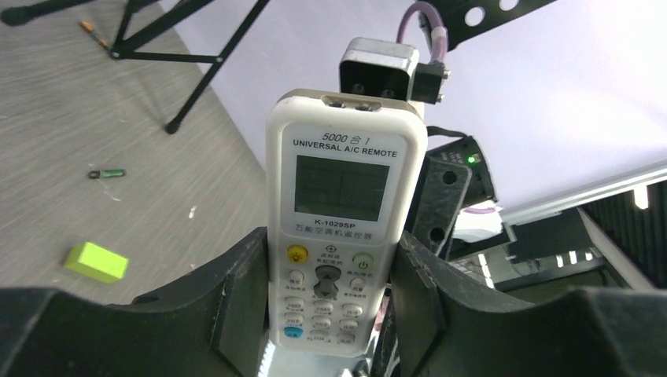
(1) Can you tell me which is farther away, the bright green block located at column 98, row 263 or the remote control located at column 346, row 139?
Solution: The bright green block is the more distant one.
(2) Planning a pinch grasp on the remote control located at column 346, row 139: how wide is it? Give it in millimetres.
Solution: 47 mm
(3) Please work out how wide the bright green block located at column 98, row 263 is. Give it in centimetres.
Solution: About 3.2 cm, judging by the image.
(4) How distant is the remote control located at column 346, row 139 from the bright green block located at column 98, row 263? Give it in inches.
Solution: Around 14.8 in, point to point.
